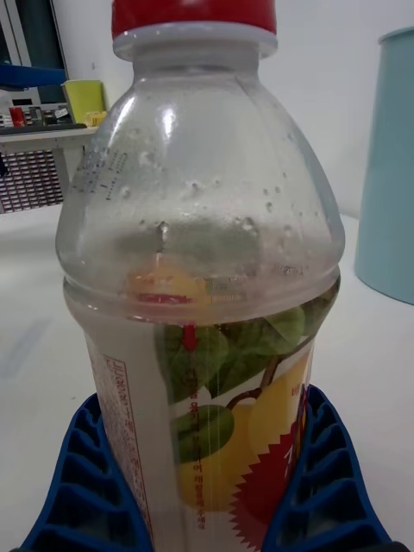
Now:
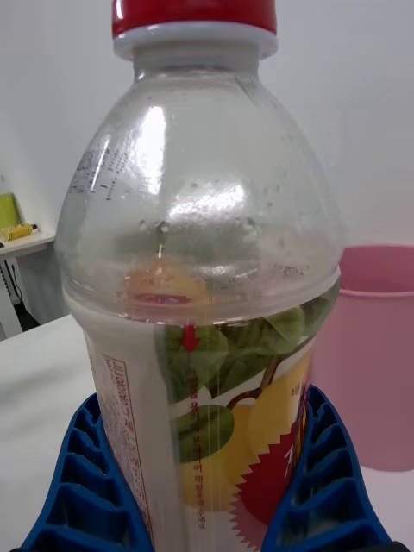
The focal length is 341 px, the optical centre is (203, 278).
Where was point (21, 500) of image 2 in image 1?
[66, 343]
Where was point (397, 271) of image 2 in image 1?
out of view
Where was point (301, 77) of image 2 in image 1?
out of view
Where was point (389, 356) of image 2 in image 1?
out of view
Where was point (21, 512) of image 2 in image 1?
[65, 356]
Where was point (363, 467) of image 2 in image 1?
out of view
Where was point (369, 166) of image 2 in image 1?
out of view
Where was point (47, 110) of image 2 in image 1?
out of view
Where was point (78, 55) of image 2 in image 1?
out of view
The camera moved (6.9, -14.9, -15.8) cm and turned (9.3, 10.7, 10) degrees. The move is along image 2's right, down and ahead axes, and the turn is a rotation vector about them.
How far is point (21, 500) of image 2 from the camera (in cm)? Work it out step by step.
In image 1: (66, 343)
Lens distortion: too large to triangulate
Depth ~ 41.4 cm
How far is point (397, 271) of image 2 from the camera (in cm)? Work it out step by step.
In image 1: out of view, so can't triangulate
Depth ~ 43.2 cm
